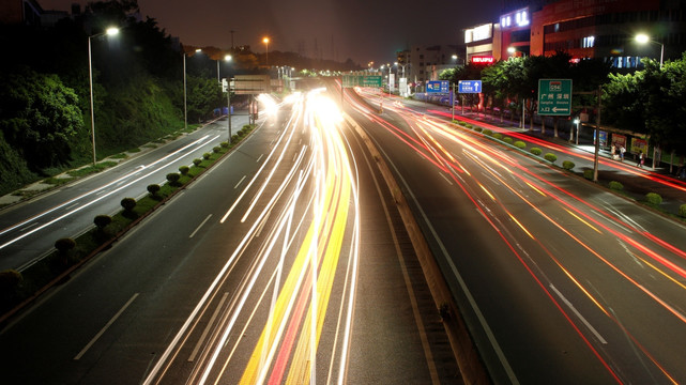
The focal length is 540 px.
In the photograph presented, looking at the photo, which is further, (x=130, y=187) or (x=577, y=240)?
(x=130, y=187)

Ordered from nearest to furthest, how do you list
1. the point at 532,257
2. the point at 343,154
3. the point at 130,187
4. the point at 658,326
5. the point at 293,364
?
the point at 293,364
the point at 658,326
the point at 532,257
the point at 130,187
the point at 343,154

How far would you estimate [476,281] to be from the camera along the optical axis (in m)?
22.0

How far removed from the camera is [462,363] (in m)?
15.0

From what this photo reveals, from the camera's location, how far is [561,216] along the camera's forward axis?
105 ft

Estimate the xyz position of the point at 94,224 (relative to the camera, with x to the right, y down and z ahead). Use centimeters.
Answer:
(-1406, 179, 3050)

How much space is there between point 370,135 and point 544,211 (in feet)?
134

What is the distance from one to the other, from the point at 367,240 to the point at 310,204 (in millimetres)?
8490

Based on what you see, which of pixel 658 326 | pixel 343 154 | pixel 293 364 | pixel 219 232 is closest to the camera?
pixel 293 364

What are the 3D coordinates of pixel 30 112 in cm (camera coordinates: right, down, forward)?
(-2438, -622, 4203)

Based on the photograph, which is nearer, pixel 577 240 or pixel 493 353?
pixel 493 353

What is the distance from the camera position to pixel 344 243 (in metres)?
27.0

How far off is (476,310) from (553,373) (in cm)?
437

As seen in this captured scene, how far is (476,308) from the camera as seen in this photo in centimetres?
1934

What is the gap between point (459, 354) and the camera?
15531 millimetres

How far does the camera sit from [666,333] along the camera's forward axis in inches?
691

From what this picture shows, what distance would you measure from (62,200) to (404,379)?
104 feet

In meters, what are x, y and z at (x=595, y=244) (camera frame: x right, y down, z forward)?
(12.65, 2.60, 26.98)

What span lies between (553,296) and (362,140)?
160 feet

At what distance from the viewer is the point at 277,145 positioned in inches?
2522

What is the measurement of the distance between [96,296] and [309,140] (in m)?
48.7

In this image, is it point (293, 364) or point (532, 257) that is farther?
point (532, 257)

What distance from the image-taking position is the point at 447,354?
1600 cm
